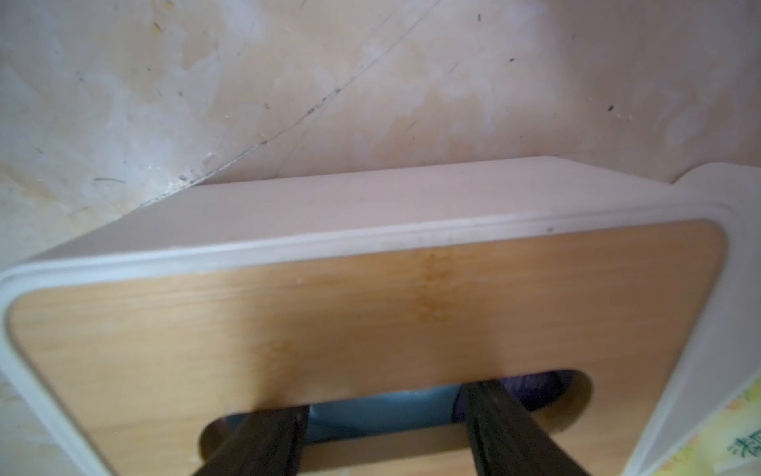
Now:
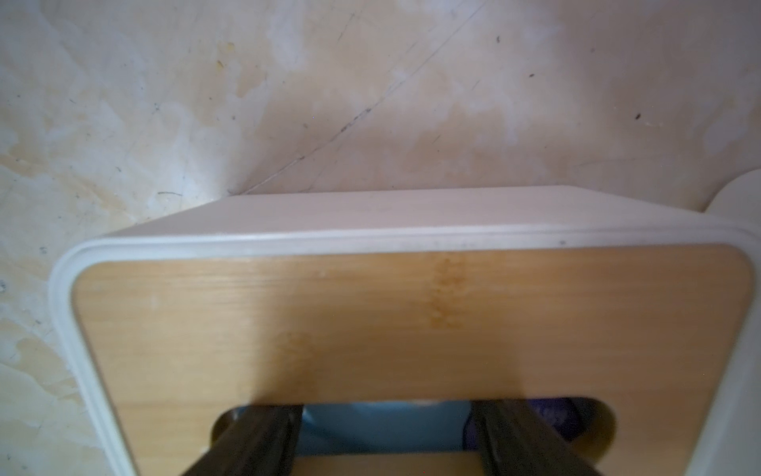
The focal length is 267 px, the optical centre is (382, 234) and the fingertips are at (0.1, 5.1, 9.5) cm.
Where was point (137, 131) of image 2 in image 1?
[57, 105]
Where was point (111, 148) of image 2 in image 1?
[25, 125]
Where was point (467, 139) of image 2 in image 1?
[444, 126]
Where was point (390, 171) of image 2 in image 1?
[363, 158]
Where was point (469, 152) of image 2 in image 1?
[445, 140]
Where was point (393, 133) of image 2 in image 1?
[366, 118]
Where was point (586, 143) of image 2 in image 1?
[560, 133]
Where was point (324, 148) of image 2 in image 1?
[290, 132]
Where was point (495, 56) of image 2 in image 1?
[475, 36]
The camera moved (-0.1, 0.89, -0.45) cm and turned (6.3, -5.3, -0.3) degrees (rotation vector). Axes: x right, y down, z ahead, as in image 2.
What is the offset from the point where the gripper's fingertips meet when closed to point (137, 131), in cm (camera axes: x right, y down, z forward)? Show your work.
In image 1: (57, 105)
Lens distortion: small
Corrected for the turn = (57, 105) rotated by (-6.3, 5.3, 0.3) degrees = (124, 148)
Parallax in y = 148 − 131 = 17 px
Pixels from centre = 148 − 234 = -86 px
Depth = (focal length × move down − pixels from centre × move ahead) / parallax = (267 × 0.89 − (-86) × (-0.45)) / 17 = (237.63 − 38.7) / 17 = 198.93 / 17 = 11.7 cm
Right of the camera ≈ -10.8 cm
Down from the camera ≈ -4.2 cm
From the fingertips = (right, down, depth) − fingertips = (-10.8, -4.2, 11.7) − (0.1, 5.1, 9.5) = (-10.9, -9.3, 2.2) cm
If I closed now, would that point be between the fingertips? no
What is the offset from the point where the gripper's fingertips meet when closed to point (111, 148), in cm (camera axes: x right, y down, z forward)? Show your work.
In image 1: (25, 125)
Lens distortion: small
Corrected for the turn = (25, 125) rotated by (-6.3, 5.3, 0.3) degrees = (97, 166)
Parallax in y = 166 − 148 = 18 px
Pixels from centre = 166 − 234 = -68 px
Depth = (focal length × move down − pixels from centre × move ahead) / parallax = (267 × 0.89 − (-68) × (-0.45)) / 18 = (237.63 − 30.6) / 18 = 207.03 / 18 = 11.5 cm
Right of the camera ≈ -11.8 cm
Down from the camera ≈ -3.5 cm
From the fingertips = (right, down, depth) − fingertips = (-11.8, -3.5, 11.5) − (0.1, 5.1, 9.5) = (-11.9, -8.6, 2.0) cm
If I closed now, would that point be between the fingertips? no
